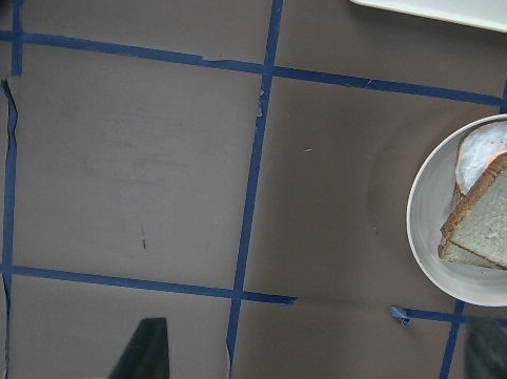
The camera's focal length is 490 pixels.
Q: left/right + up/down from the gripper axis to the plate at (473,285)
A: 19.8 centimetres right, then 11.7 centimetres down
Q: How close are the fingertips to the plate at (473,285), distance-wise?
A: Approximately 41.2 centimetres
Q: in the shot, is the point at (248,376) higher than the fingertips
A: No
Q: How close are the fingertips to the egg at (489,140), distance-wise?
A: Approximately 37.4 centimetres
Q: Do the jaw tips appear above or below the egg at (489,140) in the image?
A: Below
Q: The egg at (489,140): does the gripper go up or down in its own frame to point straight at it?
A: Up
